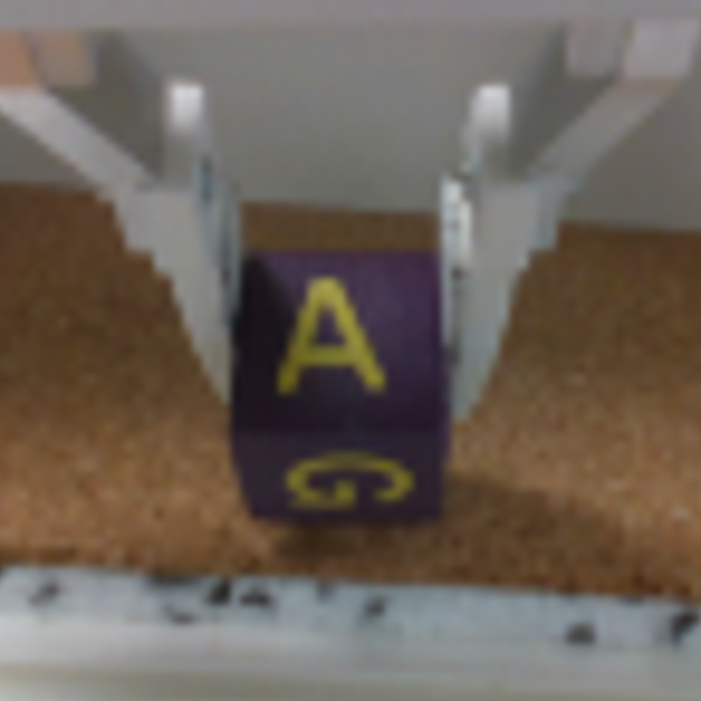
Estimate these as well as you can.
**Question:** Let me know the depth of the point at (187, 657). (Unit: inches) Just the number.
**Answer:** 6.9

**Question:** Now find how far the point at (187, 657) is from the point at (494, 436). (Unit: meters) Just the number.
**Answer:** 0.090

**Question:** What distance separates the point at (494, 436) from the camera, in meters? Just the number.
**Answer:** 0.233

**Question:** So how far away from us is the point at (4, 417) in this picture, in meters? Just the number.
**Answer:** 0.226

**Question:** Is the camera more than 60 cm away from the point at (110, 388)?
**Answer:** No.

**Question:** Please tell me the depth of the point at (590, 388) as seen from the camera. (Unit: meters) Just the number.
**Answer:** 0.265

